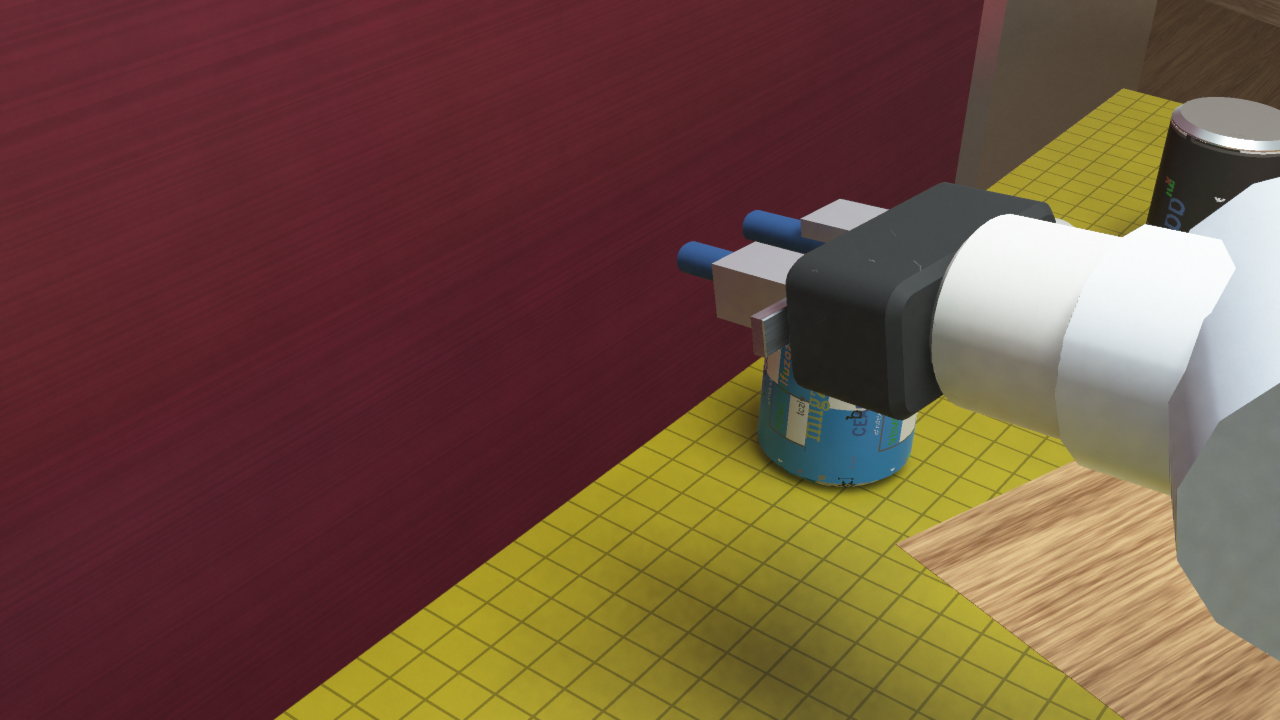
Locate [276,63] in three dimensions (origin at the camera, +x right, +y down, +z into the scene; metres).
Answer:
(-0.159, -0.129, 0.655)

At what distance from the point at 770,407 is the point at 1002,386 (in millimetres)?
276

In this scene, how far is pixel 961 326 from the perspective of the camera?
466 mm

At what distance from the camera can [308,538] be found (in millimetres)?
785

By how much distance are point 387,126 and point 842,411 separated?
258 millimetres

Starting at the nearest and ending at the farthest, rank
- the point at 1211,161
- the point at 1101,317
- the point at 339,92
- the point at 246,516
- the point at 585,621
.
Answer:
the point at 1101,317 → the point at 585,621 → the point at 339,92 → the point at 246,516 → the point at 1211,161

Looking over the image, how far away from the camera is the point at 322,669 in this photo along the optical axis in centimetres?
83.4

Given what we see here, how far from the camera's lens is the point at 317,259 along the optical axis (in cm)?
71.8

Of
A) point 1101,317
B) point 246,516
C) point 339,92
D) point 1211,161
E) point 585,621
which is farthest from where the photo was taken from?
point 1211,161

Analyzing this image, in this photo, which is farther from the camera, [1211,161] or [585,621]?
[1211,161]

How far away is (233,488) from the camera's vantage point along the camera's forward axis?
2.380 feet

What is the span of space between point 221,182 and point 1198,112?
22.08 inches

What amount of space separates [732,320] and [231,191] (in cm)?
25.3

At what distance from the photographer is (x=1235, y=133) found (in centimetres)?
85.3

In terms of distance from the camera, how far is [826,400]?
70.5cm

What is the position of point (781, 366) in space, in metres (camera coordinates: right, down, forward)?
(0.067, 0.003, 0.715)

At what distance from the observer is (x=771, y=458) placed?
743 millimetres

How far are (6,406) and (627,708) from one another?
0.277 metres

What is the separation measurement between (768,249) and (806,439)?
20.1 cm

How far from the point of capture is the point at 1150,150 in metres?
1.107

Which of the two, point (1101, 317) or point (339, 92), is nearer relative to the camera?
point (1101, 317)

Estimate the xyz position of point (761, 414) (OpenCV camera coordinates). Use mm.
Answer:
(60, 27, 747)

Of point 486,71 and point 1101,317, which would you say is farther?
point 486,71
